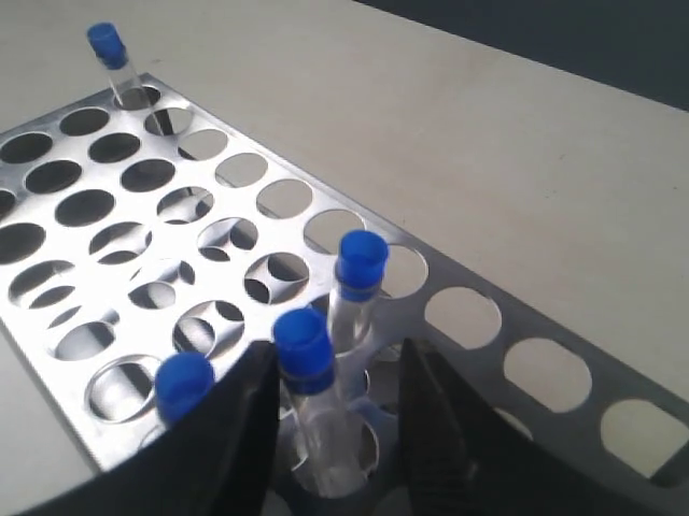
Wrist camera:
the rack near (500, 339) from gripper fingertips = 5 cm
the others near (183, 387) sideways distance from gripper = 3 cm to the left
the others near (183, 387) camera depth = 10 cm
